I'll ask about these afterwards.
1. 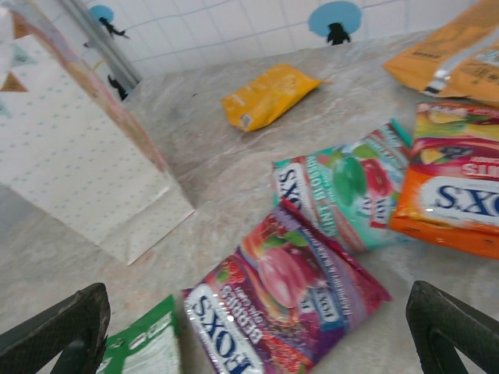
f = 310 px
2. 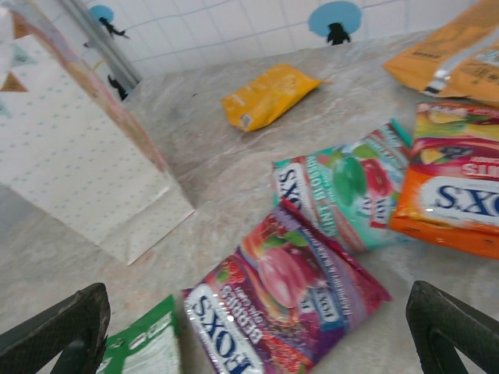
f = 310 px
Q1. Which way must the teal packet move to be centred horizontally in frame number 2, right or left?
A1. left

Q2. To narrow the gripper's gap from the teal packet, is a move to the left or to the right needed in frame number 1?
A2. right

